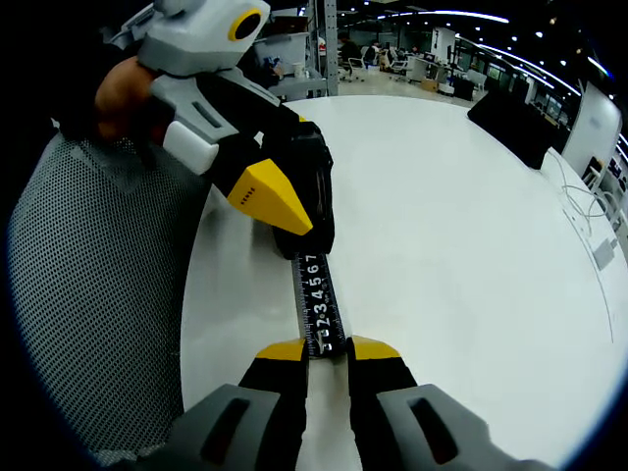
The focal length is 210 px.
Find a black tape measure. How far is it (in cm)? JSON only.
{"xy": [317, 306], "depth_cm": 12.7}
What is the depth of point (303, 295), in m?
0.132
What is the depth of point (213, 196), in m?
0.218
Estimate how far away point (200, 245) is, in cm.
17.7
